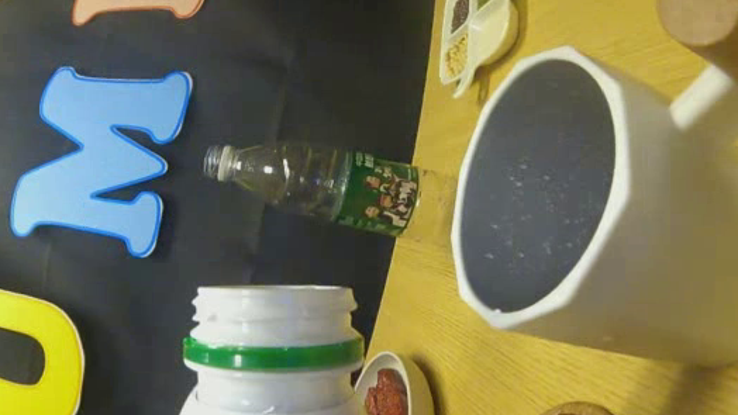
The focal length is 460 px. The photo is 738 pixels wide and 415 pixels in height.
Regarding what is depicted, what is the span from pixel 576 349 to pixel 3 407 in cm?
85.8

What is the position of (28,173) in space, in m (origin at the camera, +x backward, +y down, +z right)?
(-0.657, -0.105, -0.580)

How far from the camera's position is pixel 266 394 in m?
0.082

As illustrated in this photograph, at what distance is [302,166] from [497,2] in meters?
0.258

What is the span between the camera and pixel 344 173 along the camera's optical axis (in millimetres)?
301

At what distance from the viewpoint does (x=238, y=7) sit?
79.0cm

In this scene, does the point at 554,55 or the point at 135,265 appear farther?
the point at 135,265

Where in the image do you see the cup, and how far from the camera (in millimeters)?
(624, 208), 60 millimeters

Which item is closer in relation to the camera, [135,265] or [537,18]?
[537,18]

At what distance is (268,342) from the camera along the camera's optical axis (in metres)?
0.086

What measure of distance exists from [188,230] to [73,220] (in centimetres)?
20.3

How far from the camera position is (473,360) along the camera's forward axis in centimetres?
26.7

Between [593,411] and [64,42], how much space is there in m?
1.011

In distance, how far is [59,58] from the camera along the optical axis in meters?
0.720

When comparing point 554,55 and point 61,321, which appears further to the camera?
point 61,321

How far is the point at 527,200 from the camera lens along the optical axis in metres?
0.123

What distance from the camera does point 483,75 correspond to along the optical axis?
1.322ft

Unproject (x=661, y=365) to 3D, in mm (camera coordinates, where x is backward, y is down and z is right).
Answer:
(-126, 51, 103)
